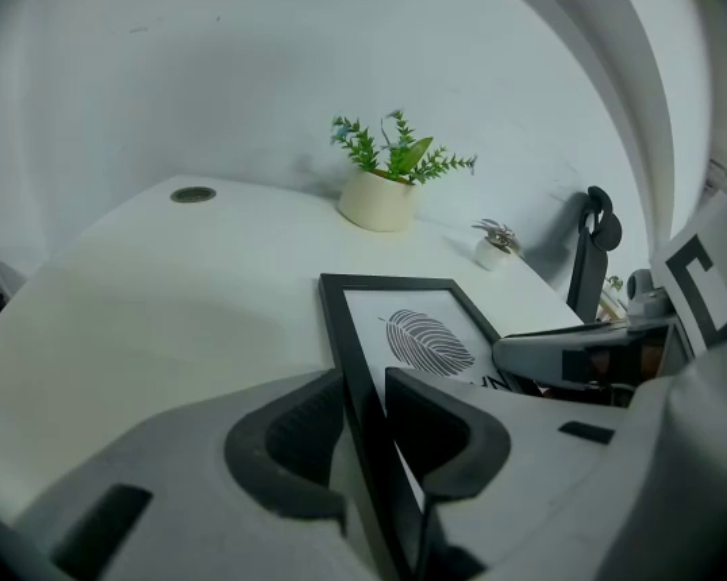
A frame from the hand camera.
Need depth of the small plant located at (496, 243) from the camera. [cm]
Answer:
28.7 cm
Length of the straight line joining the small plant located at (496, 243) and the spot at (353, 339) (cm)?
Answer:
28.6 cm
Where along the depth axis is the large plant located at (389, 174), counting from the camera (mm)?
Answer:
272 mm
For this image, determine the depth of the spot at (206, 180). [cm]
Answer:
27.4 cm
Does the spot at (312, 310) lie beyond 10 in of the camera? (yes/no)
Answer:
no
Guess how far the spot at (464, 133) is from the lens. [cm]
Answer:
31.0 cm
